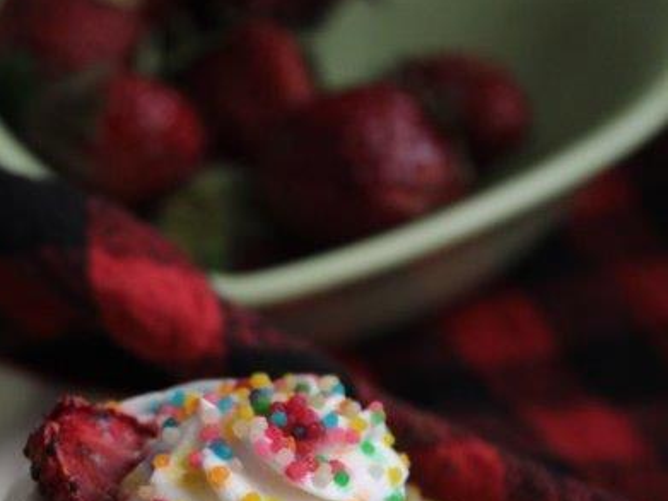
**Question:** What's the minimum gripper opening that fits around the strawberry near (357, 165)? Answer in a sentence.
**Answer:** I'd say 3.2 cm.

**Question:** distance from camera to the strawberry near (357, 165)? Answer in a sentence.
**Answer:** The camera is 40.3 cm from the strawberry near (357, 165).

